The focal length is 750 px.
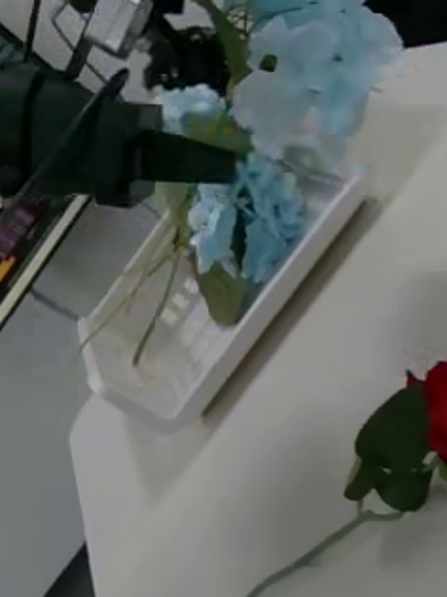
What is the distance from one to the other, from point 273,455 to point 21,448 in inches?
86.08

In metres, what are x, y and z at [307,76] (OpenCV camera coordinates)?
(0.052, -0.132, 0.460)

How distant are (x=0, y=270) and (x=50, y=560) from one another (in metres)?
1.263

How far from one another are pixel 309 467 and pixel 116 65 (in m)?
2.003

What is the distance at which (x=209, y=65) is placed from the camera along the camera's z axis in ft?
3.839

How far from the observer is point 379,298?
0.655 metres

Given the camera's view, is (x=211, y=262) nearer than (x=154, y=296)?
Yes

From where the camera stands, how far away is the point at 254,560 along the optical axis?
0.570 metres

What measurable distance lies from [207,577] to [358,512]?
185mm

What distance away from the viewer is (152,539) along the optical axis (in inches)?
28.87

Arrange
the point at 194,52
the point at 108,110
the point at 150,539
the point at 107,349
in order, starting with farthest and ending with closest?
the point at 194,52, the point at 107,349, the point at 150,539, the point at 108,110

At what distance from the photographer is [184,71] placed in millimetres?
1181

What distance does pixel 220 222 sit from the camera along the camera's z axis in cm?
81.9

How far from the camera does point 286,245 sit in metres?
0.859

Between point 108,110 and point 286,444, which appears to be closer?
point 108,110

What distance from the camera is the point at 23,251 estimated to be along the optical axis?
2153 mm

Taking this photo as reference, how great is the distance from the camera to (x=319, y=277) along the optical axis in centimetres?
78.4

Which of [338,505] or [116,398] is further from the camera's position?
[116,398]

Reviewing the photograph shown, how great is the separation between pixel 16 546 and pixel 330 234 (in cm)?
237.2

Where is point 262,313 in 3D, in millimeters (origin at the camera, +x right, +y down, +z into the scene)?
(41, 17, 763)

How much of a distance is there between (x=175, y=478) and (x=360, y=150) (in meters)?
0.441

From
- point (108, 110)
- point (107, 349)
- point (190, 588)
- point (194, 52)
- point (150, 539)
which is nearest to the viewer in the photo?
point (108, 110)

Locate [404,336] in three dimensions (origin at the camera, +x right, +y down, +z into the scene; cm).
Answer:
(14.5, 3.1, 58.8)
